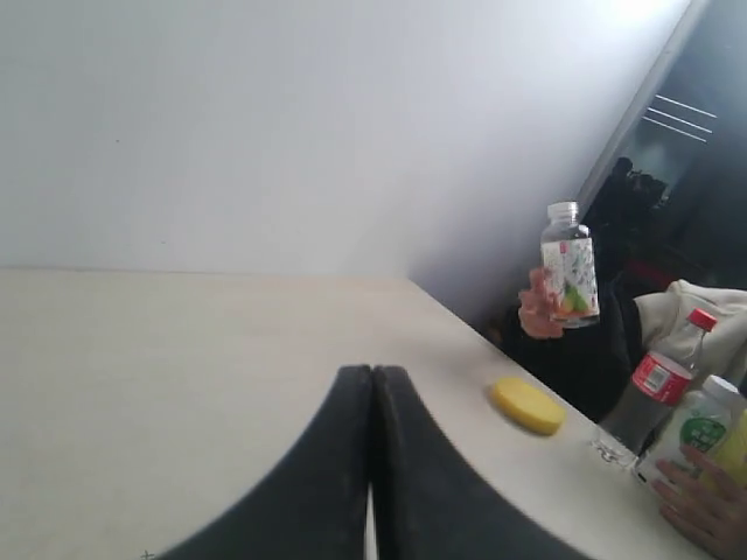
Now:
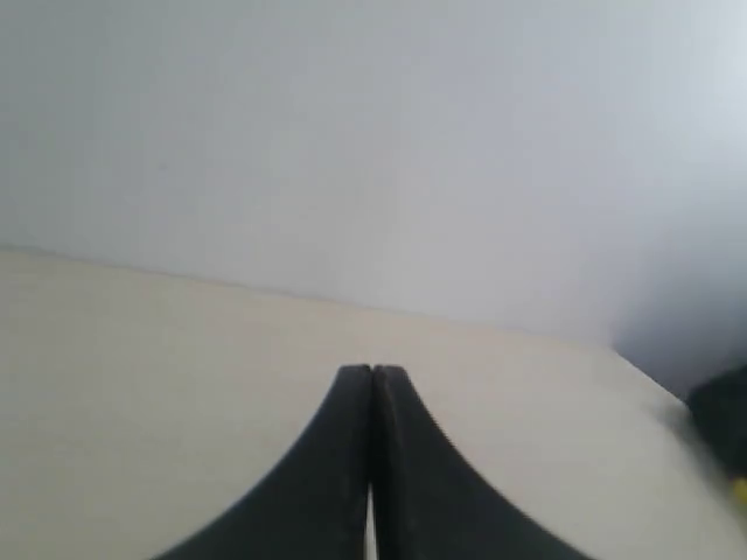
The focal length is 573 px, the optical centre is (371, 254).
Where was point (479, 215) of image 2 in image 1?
[273, 170]
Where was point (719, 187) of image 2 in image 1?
[507, 130]
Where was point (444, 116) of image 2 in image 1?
[218, 62]
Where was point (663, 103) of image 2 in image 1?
[452, 49]
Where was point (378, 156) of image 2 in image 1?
[142, 111]
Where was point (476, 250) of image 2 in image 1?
[275, 207]
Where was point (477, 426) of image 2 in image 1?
[270, 402]
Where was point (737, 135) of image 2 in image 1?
[521, 80]
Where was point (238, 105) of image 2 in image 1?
out of view
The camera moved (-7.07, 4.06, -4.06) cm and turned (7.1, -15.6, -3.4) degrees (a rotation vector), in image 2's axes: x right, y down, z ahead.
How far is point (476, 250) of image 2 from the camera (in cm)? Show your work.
In image 1: (275, 207)
Lens distortion: small
Corrected for the turn = (275, 207) rotated by (-7.1, 15.6, 3.4) degrees = (433, 278)
Shift in x = 433 − 476 = -43 px
Pixels from centre = 433 − 371 = 62 px
Depth = (focal length × move right − pixels from centre × move ahead) ÷ shift = (573 × (-7.07) − 62 × (-4.06)) ÷ (-43) = (-4051.11 − (-251.72)) ÷ (-43) = -3799.39 ÷ (-43) = 88.4 cm
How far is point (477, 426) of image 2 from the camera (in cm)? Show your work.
In image 1: (270, 402)
Lens distortion: small
Corrected for the turn = (270, 402) rotated by (-7.1, 15.6, 3.4) degrees = (415, 477)
Shift in x = 415 − 477 = -62 px
Pixels from centre = 415 − 371 = 44 px
Depth = (focal length × move right − pixels from centre × move ahead) ÷ shift = (573 × (-7.07) − 44 × (-4.06)) ÷ (-62) = (-4051.11 − (-178.64)) ÷ (-62) = -3872.47 ÷ (-62) = 62.5 cm
